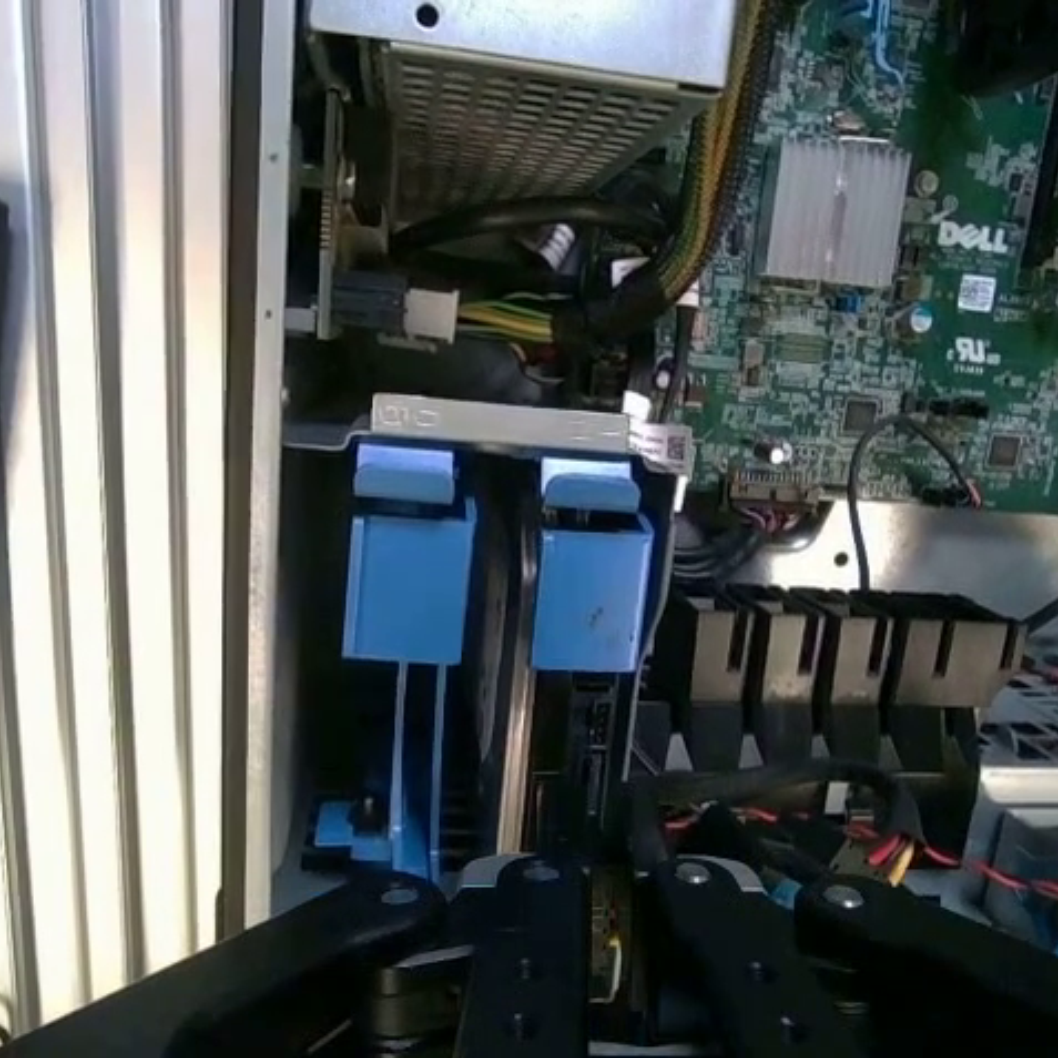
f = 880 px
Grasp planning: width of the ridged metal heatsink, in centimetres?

approx. 4.7 cm

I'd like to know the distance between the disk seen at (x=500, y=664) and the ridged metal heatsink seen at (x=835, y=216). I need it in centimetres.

approx. 19.3 cm

